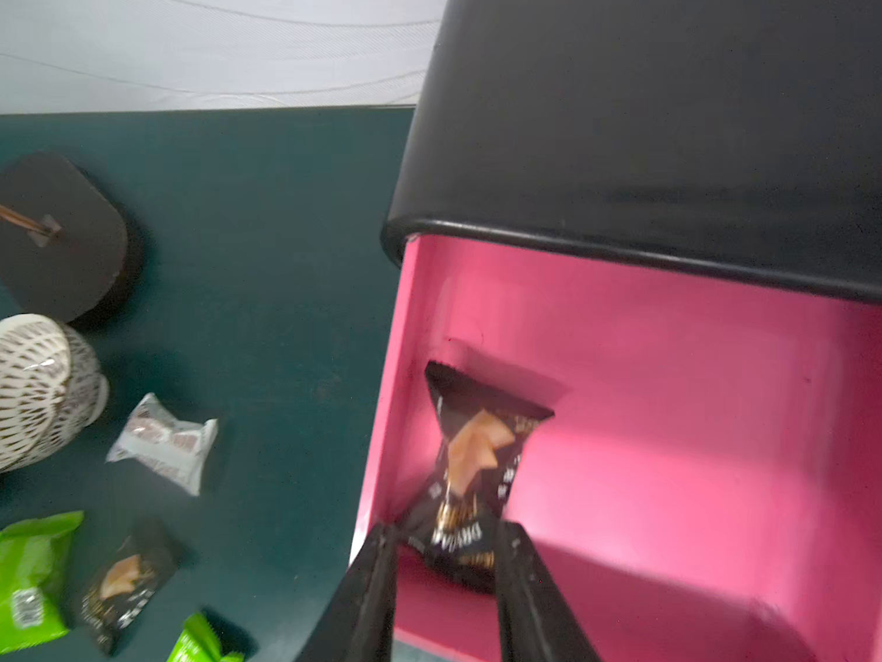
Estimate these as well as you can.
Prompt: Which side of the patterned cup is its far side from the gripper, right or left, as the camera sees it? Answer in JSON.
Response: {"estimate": "left"}

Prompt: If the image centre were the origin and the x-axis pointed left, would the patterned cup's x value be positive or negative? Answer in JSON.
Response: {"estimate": "positive"}

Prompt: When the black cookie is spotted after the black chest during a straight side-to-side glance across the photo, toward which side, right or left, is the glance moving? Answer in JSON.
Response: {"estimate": "left"}

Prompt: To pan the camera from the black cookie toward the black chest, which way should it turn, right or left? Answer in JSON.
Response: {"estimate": "right"}

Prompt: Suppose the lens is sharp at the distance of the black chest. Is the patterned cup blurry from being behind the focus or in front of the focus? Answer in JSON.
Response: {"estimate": "behind the focus"}

